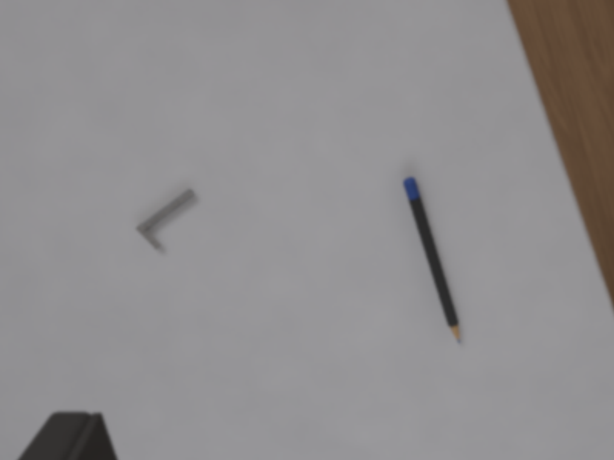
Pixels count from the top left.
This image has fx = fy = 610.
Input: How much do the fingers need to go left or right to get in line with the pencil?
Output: Right by 3.7 centimeters
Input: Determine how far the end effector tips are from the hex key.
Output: Approximately 28.8 centimeters
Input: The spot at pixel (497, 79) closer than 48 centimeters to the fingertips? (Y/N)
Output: Y
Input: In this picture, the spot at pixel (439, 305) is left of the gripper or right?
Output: Right
